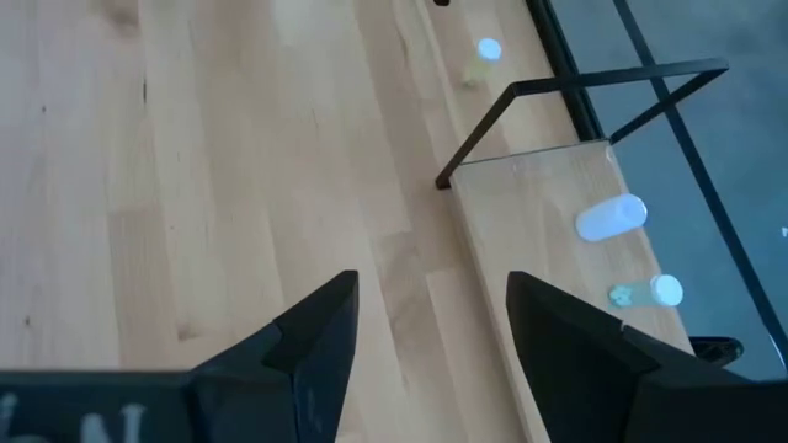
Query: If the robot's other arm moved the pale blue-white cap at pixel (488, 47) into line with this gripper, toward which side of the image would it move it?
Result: left
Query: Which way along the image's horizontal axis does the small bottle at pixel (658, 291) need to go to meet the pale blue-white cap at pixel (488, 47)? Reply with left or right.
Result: left
